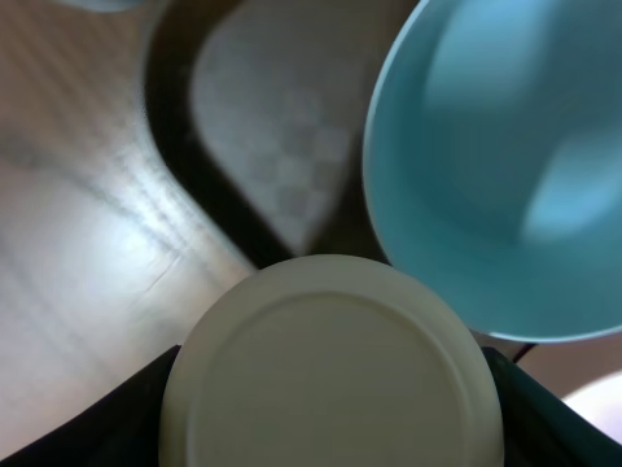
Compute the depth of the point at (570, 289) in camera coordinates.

The distance from the camera to the point at (570, 289) is 142 millimetres.

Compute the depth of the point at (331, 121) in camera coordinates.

The distance from the camera to the point at (331, 121) is 153 millimetres.

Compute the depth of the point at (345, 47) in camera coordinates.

The distance from the camera to the point at (345, 47) is 143 millimetres.

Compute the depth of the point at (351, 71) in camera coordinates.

The distance from the camera to the point at (351, 71) is 146 millimetres.

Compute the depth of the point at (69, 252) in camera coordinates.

The distance from the camera to the point at (69, 252) is 184 millimetres.

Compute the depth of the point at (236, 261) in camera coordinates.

The distance from the camera to the point at (236, 261) is 183 millimetres.

